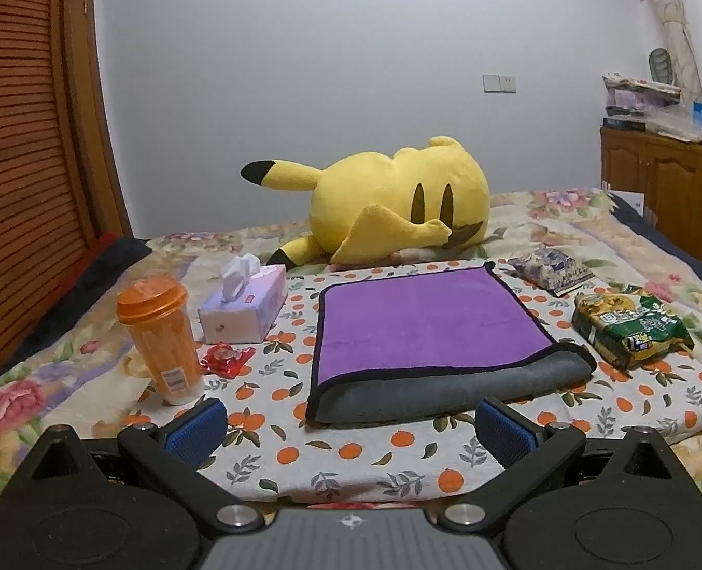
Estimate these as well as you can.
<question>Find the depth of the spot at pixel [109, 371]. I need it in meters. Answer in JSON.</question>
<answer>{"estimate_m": 0.499}</answer>
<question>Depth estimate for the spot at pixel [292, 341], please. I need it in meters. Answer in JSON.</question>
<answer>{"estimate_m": 0.515}</answer>
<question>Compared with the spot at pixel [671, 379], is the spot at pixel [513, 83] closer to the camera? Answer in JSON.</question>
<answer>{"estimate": false}</answer>
